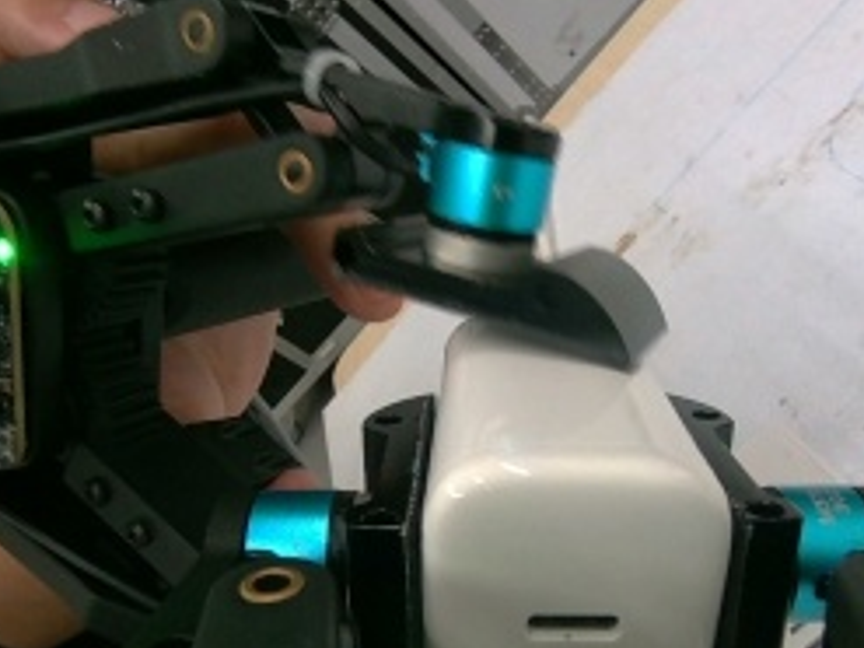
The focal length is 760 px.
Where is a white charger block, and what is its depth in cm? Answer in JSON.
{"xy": [578, 509], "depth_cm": 6.8}
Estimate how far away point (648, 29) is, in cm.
45.9
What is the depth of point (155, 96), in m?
0.111
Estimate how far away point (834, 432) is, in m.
0.236
